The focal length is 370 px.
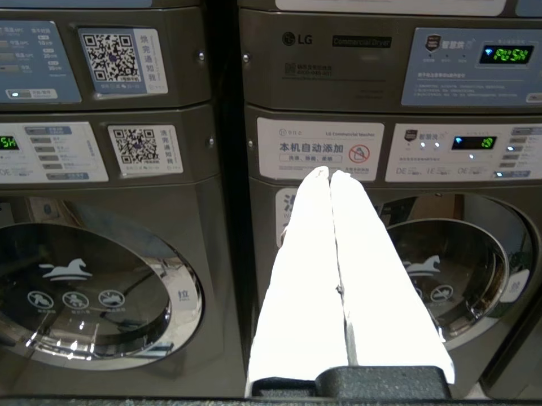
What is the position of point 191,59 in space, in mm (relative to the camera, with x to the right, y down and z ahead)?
(-110, -201, 525)

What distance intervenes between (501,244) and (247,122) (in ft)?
1.84

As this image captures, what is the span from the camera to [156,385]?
1048mm

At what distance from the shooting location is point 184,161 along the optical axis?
24.15 inches

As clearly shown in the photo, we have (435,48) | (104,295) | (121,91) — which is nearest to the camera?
(435,48)

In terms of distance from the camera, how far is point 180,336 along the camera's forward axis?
35.49 inches

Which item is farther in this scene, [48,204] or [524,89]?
[48,204]

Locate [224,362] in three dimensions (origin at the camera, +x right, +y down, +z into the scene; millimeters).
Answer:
(-125, 434, 1007)

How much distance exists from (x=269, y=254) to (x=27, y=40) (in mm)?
499

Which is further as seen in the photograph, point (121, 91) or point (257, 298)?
point (257, 298)

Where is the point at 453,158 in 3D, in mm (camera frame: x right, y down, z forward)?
(294, -73, 579)

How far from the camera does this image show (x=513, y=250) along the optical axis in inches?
28.57

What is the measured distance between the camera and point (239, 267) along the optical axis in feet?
2.71

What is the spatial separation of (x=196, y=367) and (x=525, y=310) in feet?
2.89

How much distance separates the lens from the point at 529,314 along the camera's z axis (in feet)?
3.00

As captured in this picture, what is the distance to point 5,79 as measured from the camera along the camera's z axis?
1.700 ft

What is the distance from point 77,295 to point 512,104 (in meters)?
0.91

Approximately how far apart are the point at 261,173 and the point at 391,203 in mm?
236

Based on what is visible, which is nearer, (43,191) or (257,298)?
(43,191)

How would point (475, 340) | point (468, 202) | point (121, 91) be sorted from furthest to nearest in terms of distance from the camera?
point (475, 340) > point (468, 202) > point (121, 91)

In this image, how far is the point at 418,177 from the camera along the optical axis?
0.60 metres

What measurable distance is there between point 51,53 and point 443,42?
512 mm

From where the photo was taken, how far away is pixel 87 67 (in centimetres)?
51.4
